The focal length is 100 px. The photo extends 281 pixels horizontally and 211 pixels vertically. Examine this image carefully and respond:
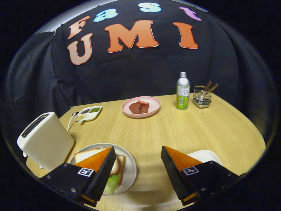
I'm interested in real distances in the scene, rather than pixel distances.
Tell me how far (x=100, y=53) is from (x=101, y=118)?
1.933 feet

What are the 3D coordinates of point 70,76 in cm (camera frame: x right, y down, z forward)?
(-73.9, -36.4, 76.5)

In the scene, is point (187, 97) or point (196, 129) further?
point (187, 97)

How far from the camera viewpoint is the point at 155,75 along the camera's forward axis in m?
0.676

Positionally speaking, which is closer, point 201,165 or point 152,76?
point 201,165

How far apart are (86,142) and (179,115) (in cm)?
41.9

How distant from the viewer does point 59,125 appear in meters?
0.231

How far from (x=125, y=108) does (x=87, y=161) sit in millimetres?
441

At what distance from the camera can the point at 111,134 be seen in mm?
350

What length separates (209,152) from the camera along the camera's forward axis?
174mm

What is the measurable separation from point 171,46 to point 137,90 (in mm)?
478

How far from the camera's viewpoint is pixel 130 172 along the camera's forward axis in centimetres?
17.5

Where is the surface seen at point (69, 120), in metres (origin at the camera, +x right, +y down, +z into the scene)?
(-0.465, 0.107, 0.494)

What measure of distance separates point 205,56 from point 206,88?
0.445 metres

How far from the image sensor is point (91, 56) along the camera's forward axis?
0.634m

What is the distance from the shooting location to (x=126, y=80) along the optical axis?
0.723 m

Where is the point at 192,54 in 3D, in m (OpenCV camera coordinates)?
(0.392, -0.444, 0.542)

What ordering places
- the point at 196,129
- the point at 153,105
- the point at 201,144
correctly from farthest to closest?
the point at 153,105
the point at 196,129
the point at 201,144

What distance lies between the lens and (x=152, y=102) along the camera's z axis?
0.563m

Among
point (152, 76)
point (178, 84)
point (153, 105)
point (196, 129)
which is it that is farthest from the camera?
point (152, 76)

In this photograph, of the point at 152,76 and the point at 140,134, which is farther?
the point at 152,76

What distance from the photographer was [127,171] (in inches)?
7.11

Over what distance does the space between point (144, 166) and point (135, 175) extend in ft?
0.165
